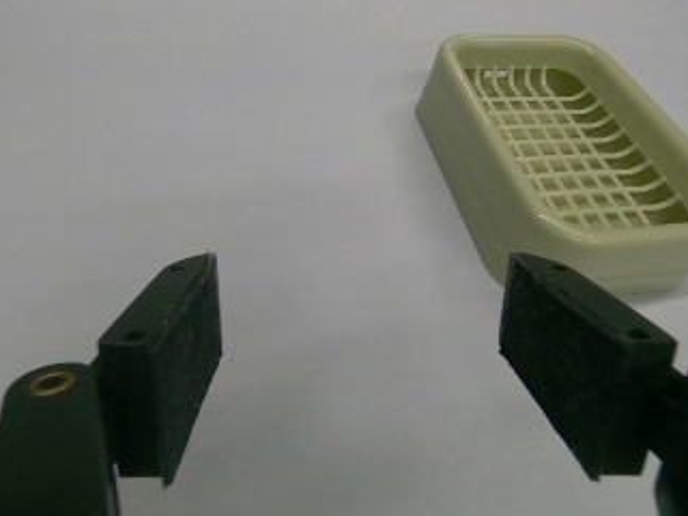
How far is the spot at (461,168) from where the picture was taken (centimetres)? Approximately 19.3 cm.
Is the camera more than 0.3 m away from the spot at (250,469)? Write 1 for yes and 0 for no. 0
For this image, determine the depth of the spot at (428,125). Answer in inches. Estimated at 8.5 in.
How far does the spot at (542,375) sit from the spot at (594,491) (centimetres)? It comes to 7.3 cm.
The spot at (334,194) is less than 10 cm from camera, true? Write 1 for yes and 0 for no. 0
